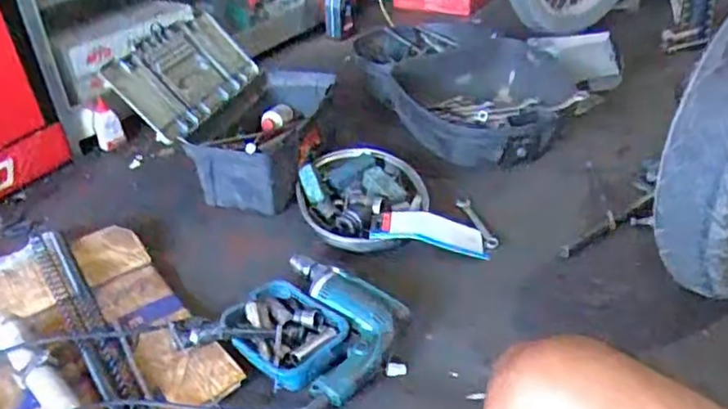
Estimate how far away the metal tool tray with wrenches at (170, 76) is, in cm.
131.1
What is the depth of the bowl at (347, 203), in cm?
126.5
